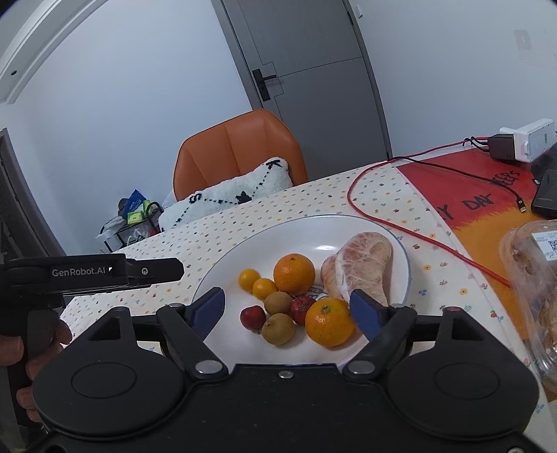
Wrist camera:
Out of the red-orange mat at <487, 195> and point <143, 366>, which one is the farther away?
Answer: the red-orange mat at <487, 195>
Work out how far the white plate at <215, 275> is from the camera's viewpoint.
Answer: 277 mm
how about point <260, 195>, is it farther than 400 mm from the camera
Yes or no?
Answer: yes
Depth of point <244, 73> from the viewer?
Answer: 1518 mm
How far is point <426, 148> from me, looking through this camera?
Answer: 1212 mm
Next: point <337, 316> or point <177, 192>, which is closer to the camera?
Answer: point <337, 316>
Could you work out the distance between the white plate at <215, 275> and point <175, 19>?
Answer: 1980 mm
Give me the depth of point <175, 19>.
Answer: 1271 mm
